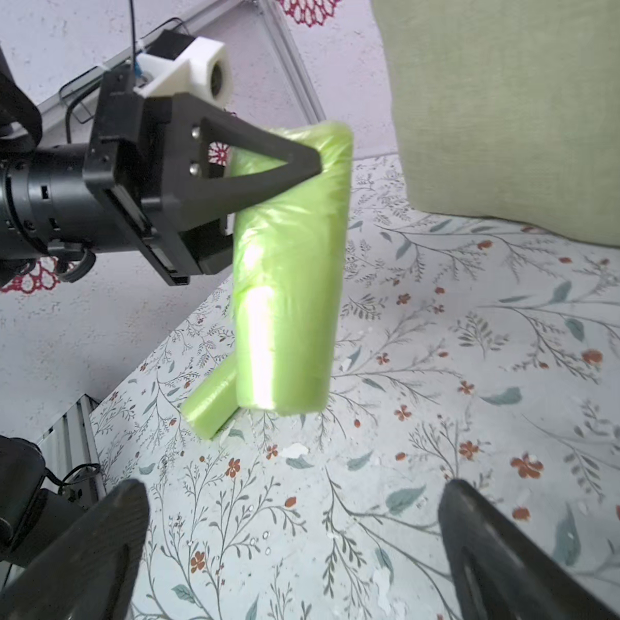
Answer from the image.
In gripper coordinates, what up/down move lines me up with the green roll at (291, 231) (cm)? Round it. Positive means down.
-4
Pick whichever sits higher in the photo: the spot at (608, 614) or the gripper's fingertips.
the gripper's fingertips
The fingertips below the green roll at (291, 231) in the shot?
yes
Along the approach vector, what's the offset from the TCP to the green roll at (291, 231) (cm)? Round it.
11
